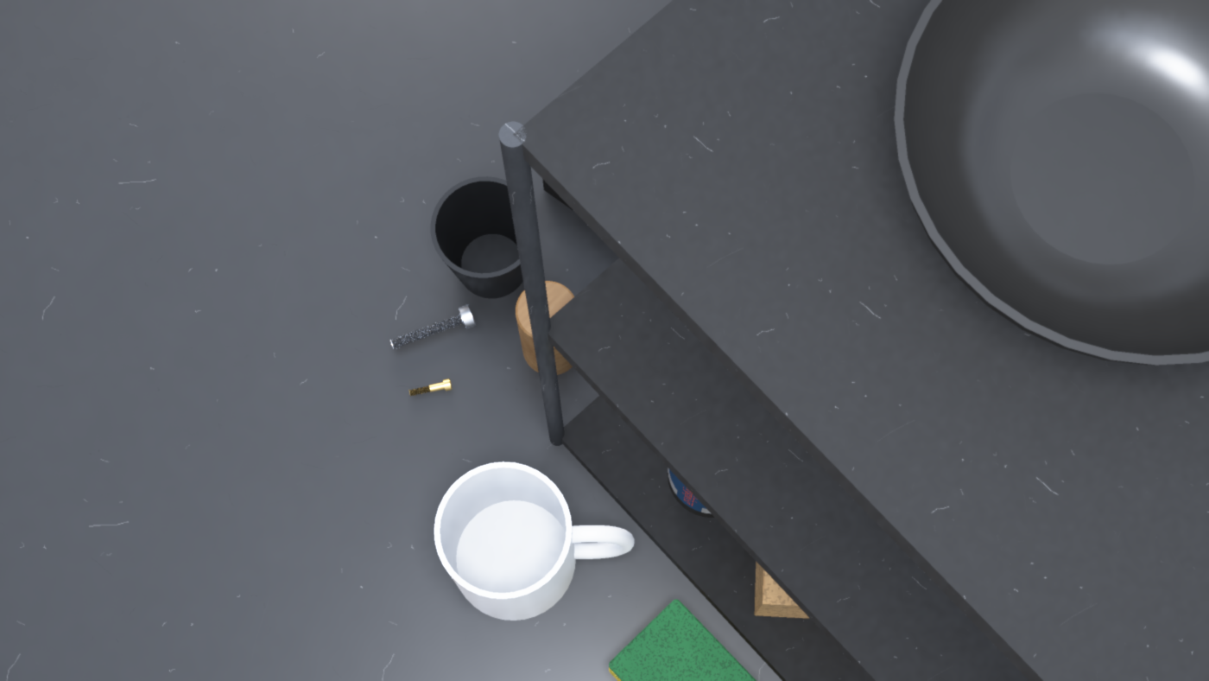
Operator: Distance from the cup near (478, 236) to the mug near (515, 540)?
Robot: I'd say 0.207 metres.
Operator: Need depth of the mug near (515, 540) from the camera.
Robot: It's roughly 1.054 metres from the lens.
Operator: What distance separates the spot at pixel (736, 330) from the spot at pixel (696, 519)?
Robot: About 0.486 metres, straight-line.
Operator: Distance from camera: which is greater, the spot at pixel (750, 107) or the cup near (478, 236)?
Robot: The cup near (478, 236) is more distant.
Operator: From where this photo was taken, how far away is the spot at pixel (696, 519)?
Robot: I'd estimate 1.046 metres.
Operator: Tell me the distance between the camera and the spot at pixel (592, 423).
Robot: Roughly 1.064 metres from the viewpoint.
